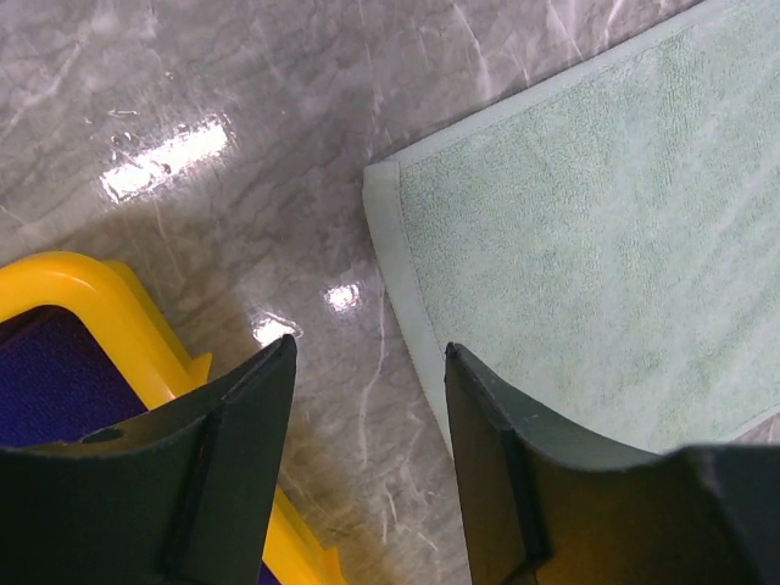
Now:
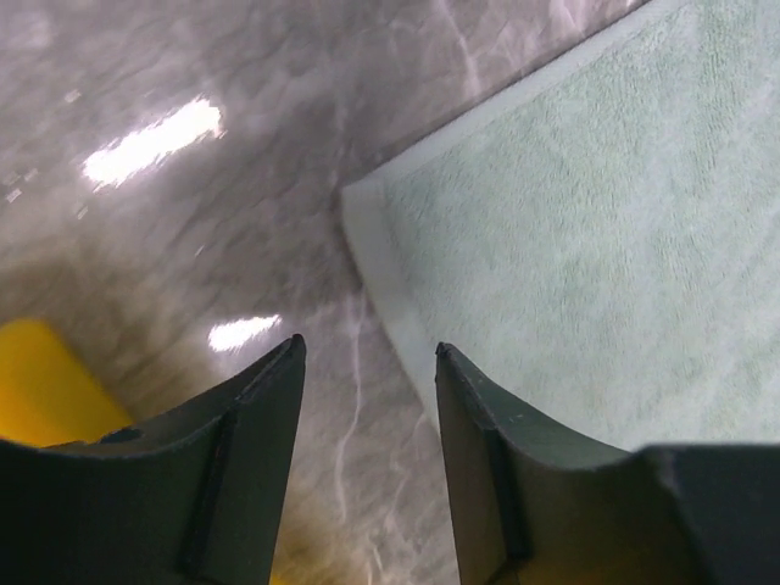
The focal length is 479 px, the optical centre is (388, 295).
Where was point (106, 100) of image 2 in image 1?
[194, 81]
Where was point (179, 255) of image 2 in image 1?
[241, 212]
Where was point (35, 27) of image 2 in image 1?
[148, 21]
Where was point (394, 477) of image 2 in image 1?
[410, 427]
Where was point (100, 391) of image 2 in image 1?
[167, 327]
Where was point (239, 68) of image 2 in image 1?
[299, 59]
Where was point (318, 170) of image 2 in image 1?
[358, 145]
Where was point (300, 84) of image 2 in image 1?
[347, 74]
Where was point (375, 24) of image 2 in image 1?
[408, 29]
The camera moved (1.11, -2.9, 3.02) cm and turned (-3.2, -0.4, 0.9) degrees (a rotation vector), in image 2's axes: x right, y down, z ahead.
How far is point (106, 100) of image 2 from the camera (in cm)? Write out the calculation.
Same point in image 1: (194, 81)
Lens distortion: small
Without the rotation = (194, 81) rotated by (3.2, 0.4, -0.9) degrees = (189, 52)
Parallax in x = 189 − 106 = 83 px
Pixels from centre = 189 − 388 = -199 px
Depth = (focal length × move right − pixels from centre × move ahead) ÷ parallax = (479 × 1.11 − (-199) × 3.02) ÷ 83 = (531.69 − (-600.98)) ÷ 83 = 1132.67 ÷ 83 = 13.6 cm
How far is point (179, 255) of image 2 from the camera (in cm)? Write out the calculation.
Same point in image 1: (241, 212)
Lens distortion: small
Without the rotation = (241, 212) rotated by (3.2, 0.4, -0.9) degrees = (242, 187)
Parallax in y = 187 − 255 = -68 px
Pixels from centre = 187 − 295 = -108 px
Depth = (focal length × move down − pixels from centre × move ahead) ÷ parallax = (479 × (-2.9) − (-108) × 3.02) ÷ (-68) = (-1389.1 − (-326.16)) ÷ (-68) = -1062.94 ÷ (-68) = 15.6 cm
